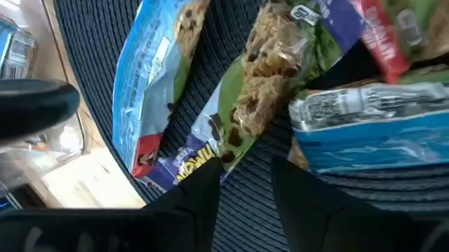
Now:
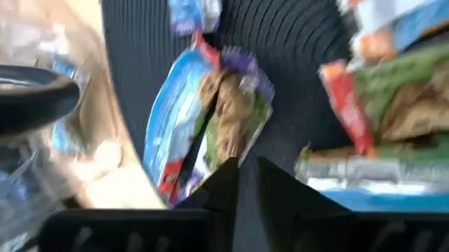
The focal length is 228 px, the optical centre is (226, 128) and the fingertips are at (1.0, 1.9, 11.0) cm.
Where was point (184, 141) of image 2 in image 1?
[162, 108]
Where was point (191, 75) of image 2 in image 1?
[165, 11]
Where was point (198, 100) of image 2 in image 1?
[175, 45]
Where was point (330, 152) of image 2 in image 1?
[342, 85]
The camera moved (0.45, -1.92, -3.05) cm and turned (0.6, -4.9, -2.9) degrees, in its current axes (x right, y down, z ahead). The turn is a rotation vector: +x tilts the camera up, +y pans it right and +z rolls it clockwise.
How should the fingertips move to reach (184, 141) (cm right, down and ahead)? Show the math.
In image 1: (162, 108)
Lens distortion: small
With the camera's turn undone = (162, 108) rotated by (-0.6, 4.9, 2.9) degrees = (184, 108)
Parallax in y = 108 - 141 = -33 px
Pixels from centre = 108 - 128 = -20 px
Depth = (focal length * move down - pixels from centre * move ahead) / parallax = (228 * (-1.92) - (-20) * (-3.05)) / (-33) = (-437.76 - 61) / (-33) = -498.76 / (-33) = 15.1 cm
Right of the camera = (x - centre x) * depth / focal length = (184 - 226) * 15.1 / 228 = -2.8 cm
Down from the camera = (y - centre y) * depth / focal length = (141 - 128) * 15.1 / 228 = 0.9 cm
From the fingertips = (right, down, depth) - fingertips = (-2.8, 0.9, 15.1) - (1.0, 1.9, 11.0) = (-3.8, -1.0, 4.1) cm
Between the fingers? no
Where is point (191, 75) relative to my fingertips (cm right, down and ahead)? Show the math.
In image 1: (165, 11)
Lens distortion: small
With the camera's turn undone = (165, 11) rotated by (-0.6, 4.9, 2.9) degrees = (191, 14)
Parallax in y = 14 - 75 = -61 px
Pixels from centre = 14 - 128 = -114 px
Depth = (focal length * move down - pixels from centre * move ahead) / parallax = (228 * (-1.92) - (-114) * (-3.05)) / (-61) = (-437.76 - 347.7) / (-61) = -785.46 / (-61) = 12.9 cm
Right of the camera = (x - centre x) * depth / focal length = (191 - 226) * 12.9 / 228 = -2.0 cm
Down from the camera = (y - centre y) * depth / focal length = (75 - 128) * 12.9 / 228 = -3.0 cm
From the fingertips = (right, down, depth) - fingertips = (-2.0, -3.0, 12.9) - (1.0, 1.9, 11.0) = (-3.0, -4.9, 1.9) cm
Between the fingers? no
